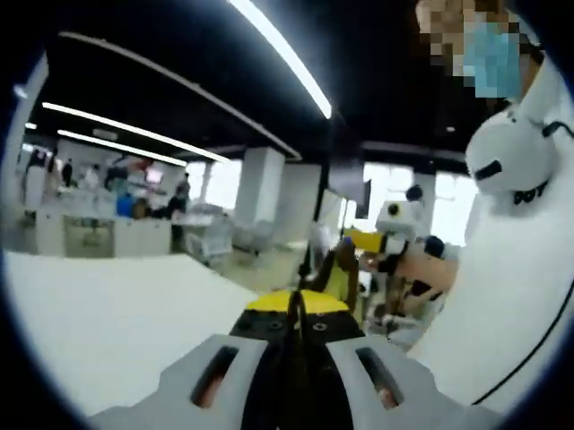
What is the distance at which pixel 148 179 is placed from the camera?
3.861 metres

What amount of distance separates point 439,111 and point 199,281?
3498mm

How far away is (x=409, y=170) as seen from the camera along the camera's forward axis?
158.99 inches

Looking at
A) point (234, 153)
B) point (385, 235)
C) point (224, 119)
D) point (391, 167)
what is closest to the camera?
point (385, 235)

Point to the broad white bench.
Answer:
[108,313]

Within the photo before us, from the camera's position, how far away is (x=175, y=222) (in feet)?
7.301

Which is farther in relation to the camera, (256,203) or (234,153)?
(234,153)

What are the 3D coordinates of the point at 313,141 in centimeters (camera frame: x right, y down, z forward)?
(43.3, -160.4, 424.0)

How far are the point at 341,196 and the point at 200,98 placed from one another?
348.1 centimetres

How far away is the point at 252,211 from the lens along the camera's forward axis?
435.1 cm

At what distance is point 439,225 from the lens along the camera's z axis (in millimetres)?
3562

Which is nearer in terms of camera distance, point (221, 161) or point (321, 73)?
point (321, 73)

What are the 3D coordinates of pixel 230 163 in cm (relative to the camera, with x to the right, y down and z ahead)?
(-225.1, -163.3, 632.3)

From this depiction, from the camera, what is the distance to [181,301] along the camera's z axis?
1.907ft

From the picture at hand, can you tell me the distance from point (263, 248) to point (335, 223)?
6.830ft

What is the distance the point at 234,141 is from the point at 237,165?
1.299m

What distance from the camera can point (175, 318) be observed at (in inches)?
18.23

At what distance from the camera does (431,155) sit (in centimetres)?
305.3
